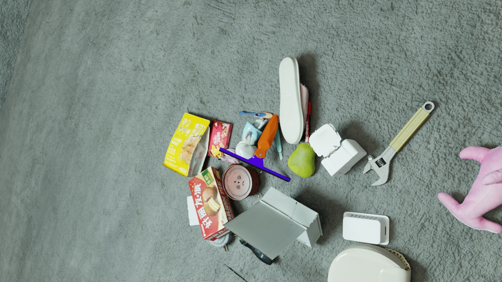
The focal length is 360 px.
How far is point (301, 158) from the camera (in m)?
1.09
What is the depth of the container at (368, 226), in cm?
101.3
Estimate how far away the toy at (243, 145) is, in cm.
122.7
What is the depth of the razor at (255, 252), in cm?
119.5
